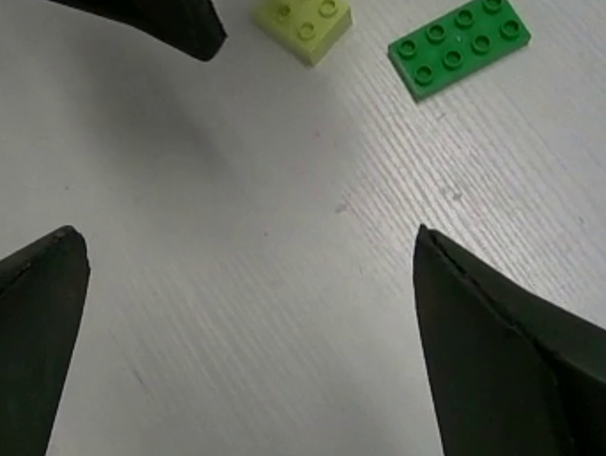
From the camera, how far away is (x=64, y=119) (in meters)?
0.374

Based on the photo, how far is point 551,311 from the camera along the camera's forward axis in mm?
103

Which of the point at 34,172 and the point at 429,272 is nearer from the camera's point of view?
the point at 429,272

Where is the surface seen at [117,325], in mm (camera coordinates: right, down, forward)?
(-93, 49, 351)

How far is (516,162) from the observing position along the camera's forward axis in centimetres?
33.8

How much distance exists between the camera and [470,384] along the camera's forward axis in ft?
0.367

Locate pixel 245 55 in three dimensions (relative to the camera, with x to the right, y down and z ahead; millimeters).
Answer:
(-31, -92, 365)

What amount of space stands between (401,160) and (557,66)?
90 millimetres

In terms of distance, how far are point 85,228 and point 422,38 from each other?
199 millimetres

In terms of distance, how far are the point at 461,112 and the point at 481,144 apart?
1.9 cm

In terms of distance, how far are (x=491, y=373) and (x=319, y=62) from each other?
281 mm

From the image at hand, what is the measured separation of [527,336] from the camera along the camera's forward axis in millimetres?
92

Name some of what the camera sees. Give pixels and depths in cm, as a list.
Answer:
- plate [459,47]: 34.1 cm
- pale brick [305,15]: 34.4 cm

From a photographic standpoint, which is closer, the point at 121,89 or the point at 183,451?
the point at 183,451

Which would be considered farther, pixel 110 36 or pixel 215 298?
pixel 110 36

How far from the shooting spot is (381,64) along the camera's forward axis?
0.355 m

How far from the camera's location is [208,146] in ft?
1.181

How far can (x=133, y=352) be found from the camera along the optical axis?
1.142ft
